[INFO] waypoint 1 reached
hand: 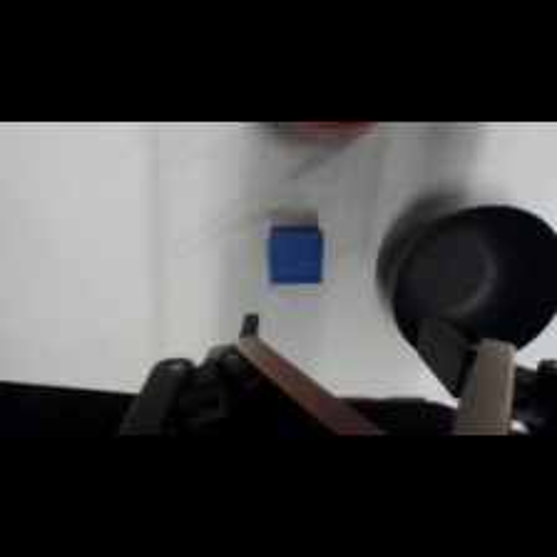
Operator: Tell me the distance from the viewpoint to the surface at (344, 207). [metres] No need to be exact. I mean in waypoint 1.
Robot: 0.35 meters
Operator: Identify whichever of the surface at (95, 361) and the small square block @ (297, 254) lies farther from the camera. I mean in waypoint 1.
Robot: the surface at (95, 361)
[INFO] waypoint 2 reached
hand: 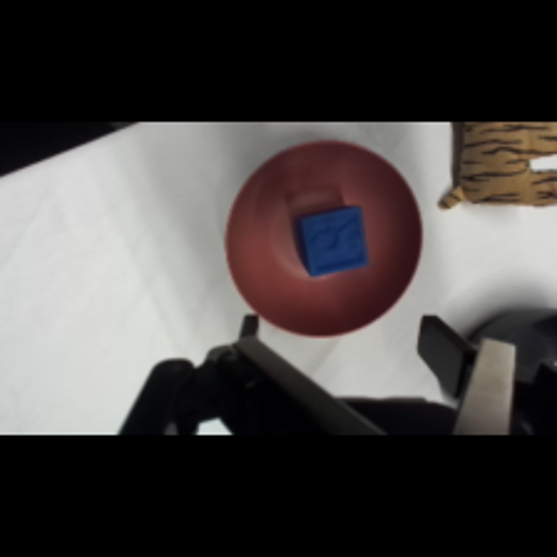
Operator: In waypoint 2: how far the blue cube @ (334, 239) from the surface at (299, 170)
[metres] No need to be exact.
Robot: 0.08 meters
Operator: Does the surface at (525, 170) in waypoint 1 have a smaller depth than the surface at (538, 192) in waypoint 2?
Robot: no
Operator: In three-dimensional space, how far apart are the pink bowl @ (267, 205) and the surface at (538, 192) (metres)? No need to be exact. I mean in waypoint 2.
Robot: 0.24 meters
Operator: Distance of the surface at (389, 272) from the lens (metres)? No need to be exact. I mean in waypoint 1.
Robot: 0.37 meters
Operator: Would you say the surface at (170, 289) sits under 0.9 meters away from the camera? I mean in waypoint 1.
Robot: yes
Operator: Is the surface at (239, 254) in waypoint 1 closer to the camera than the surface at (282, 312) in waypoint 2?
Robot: no
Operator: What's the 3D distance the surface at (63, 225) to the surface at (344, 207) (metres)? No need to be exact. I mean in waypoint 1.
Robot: 0.34 meters
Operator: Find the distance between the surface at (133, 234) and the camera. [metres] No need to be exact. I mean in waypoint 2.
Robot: 0.32 meters
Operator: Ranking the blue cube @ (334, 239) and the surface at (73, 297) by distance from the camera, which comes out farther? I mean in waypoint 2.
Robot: the surface at (73, 297)
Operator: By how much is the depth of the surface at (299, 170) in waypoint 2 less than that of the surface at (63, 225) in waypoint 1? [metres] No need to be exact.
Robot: 0.07 meters
